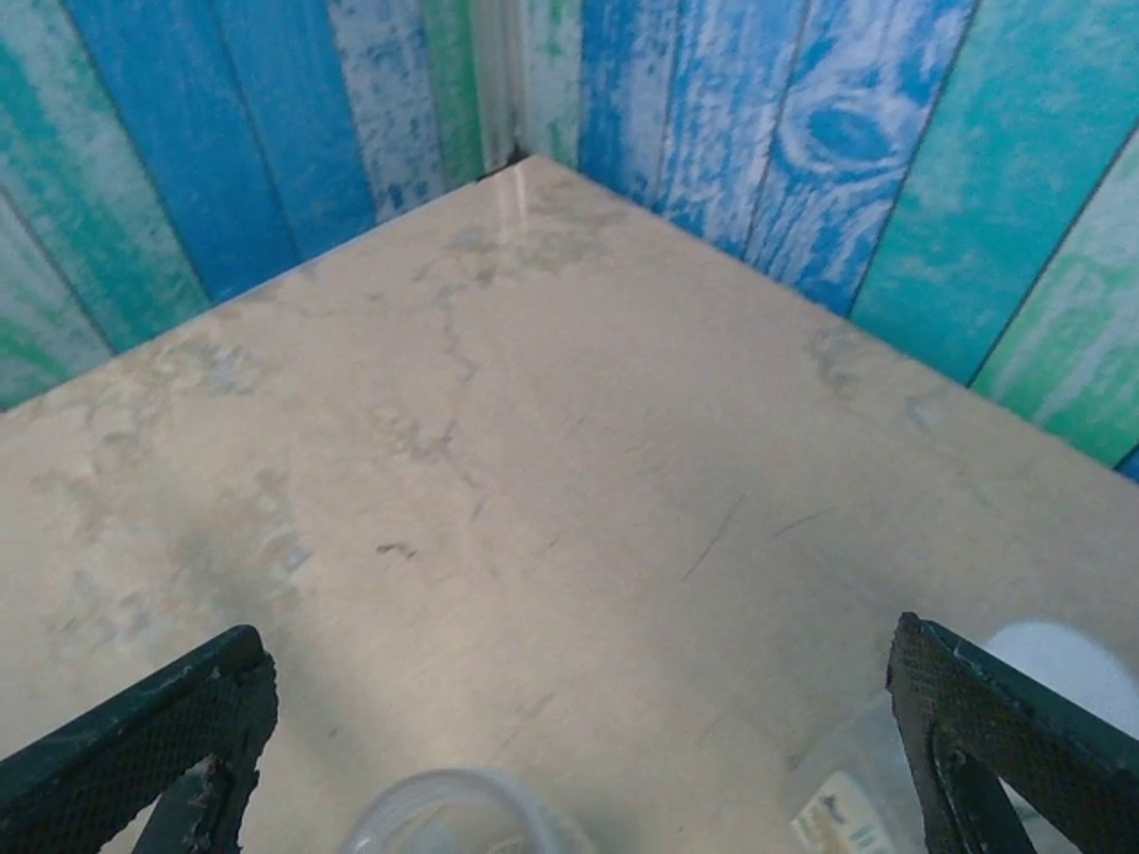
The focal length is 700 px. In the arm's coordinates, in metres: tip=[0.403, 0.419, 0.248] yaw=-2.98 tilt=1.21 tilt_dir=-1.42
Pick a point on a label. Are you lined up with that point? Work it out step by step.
Label: at (840, 822)
Spot straight below the gripper: below the image
Error right in the image: about 0.090 m
Error up in the image: about 0.016 m
Image right, in the arm's axes = (cos(yaw), sin(yaw)) = (cos(-2.98), sin(-2.98)) = (-0.987, -0.161)
Image up, in the arm's axes = (-sin(yaw), cos(yaw)) = (0.161, -0.987)
Move = error right * image right + error up * image up = 0.090 * (-0.987, -0.161) + 0.016 * (0.161, -0.987) = (-0.086, -0.030) m
New position = tip + move = (0.403, 0.419) + (-0.086, -0.030) = (0.317, 0.389) m
Distance to move = sqrt((-0.086)^2 + (-0.030)^2) = 0.091 m
Lined up (within 0.02 m)? 0.091 >= 0.02, so no
